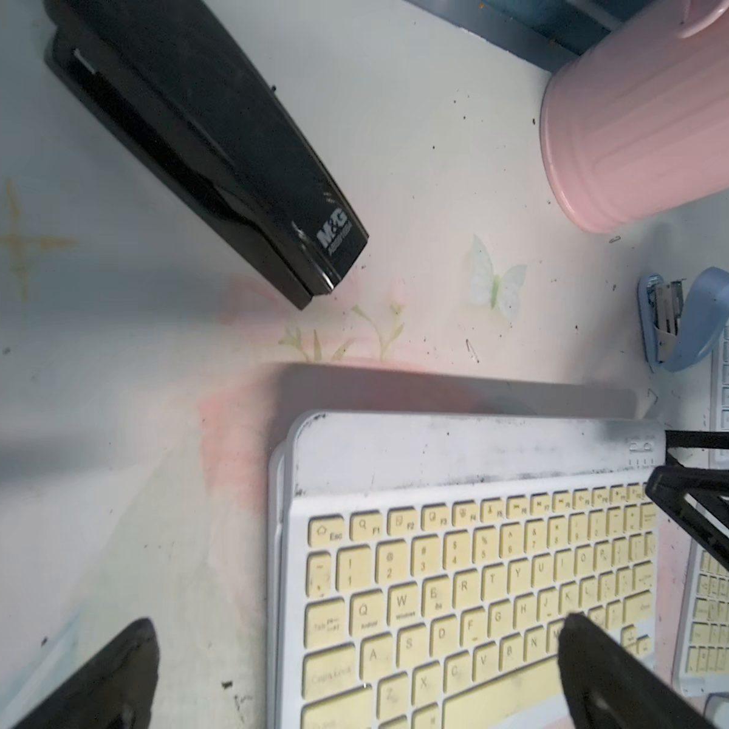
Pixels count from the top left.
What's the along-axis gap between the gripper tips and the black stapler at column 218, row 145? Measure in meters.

About 0.064 m along the axis.

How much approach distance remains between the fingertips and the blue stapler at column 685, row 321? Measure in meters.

The blue stapler at column 685, row 321 is 0.179 m ahead.

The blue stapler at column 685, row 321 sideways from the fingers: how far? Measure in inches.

Probably 7.9 in to the right.

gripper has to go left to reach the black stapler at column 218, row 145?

Yes

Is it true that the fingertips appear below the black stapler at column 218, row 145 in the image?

Yes.

